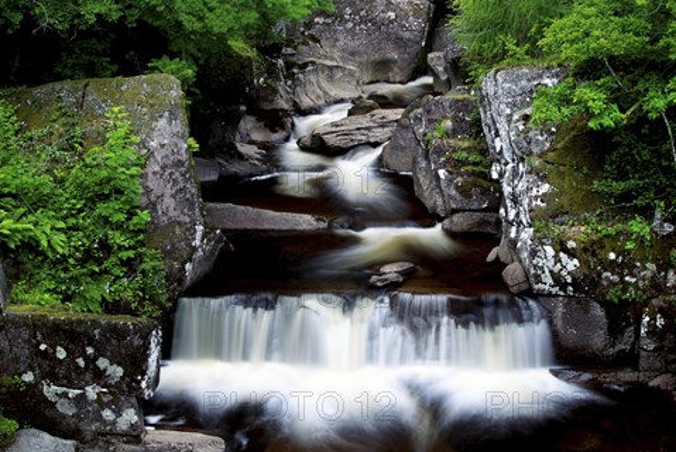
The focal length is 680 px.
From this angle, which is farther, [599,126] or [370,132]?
[370,132]

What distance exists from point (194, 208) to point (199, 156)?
5.50 m

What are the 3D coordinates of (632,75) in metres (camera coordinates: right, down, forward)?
(3.82, -1.95, 8.76)

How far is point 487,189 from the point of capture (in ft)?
38.6

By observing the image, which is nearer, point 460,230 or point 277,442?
point 277,442

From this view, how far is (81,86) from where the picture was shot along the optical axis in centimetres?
994

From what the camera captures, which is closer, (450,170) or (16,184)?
(16,184)

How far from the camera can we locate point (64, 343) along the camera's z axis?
25.0ft

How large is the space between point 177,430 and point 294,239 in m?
4.45

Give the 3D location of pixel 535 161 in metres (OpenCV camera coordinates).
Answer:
(2.85, -0.93, 9.78)

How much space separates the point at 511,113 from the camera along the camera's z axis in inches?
402

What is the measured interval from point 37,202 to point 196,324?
2.54m

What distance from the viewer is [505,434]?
7910 millimetres

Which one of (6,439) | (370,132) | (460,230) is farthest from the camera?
(370,132)

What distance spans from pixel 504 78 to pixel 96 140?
6.07 metres

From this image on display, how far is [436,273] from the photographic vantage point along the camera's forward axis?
10.2 m

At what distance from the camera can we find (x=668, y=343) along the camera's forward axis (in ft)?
27.8

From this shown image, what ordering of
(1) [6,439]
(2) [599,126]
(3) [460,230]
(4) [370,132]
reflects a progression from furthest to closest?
(4) [370,132]
(3) [460,230]
(2) [599,126]
(1) [6,439]

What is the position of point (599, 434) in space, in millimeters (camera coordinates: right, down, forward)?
(2994, 2387, 7795)

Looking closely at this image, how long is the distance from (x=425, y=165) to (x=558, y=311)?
4531 millimetres

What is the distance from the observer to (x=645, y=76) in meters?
8.50

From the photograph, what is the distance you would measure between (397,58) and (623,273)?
12.9 m

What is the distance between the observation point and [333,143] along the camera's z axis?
50.7ft
